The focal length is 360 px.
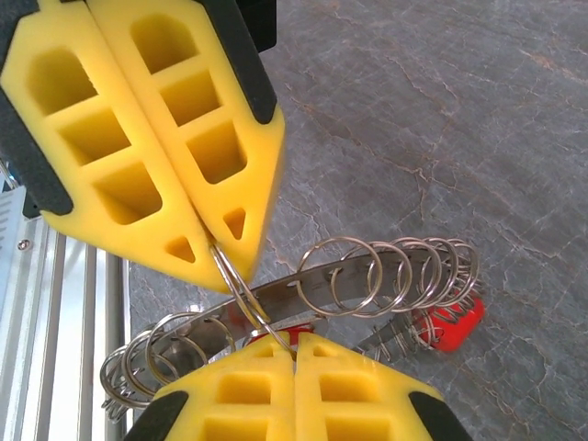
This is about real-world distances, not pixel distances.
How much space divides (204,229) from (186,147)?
17 mm

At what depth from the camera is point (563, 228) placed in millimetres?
232

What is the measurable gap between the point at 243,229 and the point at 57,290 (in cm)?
28.3

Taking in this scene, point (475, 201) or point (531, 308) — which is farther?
point (475, 201)

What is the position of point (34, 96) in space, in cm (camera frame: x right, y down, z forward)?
(-4.9, -2.3, 6.7)

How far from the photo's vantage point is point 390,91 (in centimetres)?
33.1

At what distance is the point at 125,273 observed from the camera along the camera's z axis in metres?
0.28

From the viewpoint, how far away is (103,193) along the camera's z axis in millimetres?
72

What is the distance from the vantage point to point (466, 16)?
369mm

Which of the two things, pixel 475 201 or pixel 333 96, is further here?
pixel 333 96

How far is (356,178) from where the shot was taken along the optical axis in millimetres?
287

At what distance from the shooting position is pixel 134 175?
0.240 ft

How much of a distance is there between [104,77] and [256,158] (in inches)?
1.28

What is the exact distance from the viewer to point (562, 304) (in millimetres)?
209

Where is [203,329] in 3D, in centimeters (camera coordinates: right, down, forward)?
(-3.0, 3.6, 11.5)

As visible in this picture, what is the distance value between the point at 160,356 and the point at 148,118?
79mm

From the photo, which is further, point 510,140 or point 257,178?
point 510,140

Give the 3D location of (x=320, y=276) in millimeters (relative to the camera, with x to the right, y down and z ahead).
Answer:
(7, 19, 117)

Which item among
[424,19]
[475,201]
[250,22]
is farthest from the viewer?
[424,19]

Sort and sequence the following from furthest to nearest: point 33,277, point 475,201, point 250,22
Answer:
point 33,277
point 475,201
point 250,22

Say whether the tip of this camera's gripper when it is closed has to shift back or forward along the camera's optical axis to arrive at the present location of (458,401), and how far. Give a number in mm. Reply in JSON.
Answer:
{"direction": "forward", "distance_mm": 100}

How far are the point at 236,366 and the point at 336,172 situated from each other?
9.28 inches

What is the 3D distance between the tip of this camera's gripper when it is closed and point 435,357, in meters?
0.15

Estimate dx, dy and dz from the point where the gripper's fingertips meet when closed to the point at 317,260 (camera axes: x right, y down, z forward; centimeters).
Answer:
(1.4, -0.5, 16.2)

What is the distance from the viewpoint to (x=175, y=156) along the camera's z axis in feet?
0.24

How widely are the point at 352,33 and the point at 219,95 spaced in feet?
1.22

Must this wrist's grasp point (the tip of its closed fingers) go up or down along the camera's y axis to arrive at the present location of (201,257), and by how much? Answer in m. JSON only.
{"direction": "up", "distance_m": 0.027}
